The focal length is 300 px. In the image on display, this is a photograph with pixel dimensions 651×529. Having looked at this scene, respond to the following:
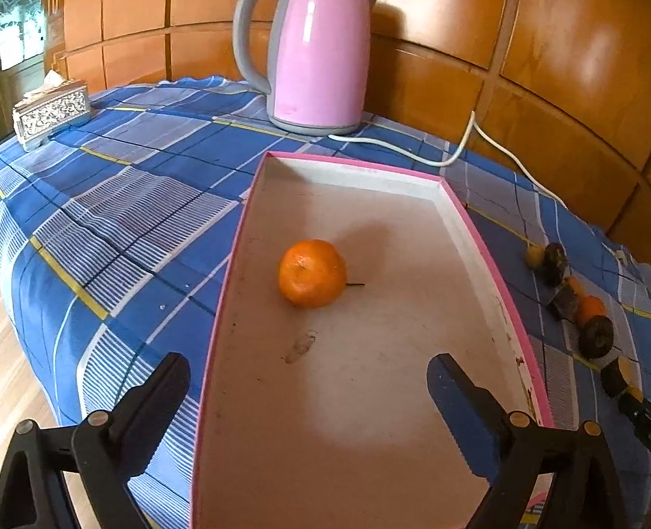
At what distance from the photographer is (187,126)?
0.387 m

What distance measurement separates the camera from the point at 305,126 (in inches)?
14.89

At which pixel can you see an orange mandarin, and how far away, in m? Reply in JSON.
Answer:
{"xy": [311, 272], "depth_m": 0.168}

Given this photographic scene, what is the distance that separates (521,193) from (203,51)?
75.4 centimetres

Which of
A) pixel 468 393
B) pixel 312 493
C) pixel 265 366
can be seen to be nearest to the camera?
pixel 468 393

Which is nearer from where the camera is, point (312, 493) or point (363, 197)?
point (312, 493)

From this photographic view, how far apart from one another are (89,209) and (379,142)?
14.29 inches

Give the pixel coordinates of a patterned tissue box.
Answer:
[51, 113]

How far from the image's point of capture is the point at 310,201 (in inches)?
10.66

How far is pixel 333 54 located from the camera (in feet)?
1.036

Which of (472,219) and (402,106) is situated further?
(402,106)

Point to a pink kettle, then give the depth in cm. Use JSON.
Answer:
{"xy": [315, 51], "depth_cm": 31.0}

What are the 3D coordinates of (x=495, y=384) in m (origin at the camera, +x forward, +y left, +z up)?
(0.165, -0.115, -0.079)

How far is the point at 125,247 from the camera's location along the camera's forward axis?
0.655 feet

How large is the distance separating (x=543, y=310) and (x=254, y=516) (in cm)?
29.2

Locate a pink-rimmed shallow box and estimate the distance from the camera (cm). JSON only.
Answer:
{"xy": [407, 286], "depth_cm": 21.4}

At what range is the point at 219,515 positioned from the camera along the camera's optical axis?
95mm

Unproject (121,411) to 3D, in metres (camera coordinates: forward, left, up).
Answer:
(0.062, 0.056, -0.041)

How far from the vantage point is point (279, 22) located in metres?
0.292

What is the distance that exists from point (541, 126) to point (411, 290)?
463 millimetres

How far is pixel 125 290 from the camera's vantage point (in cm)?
17.3
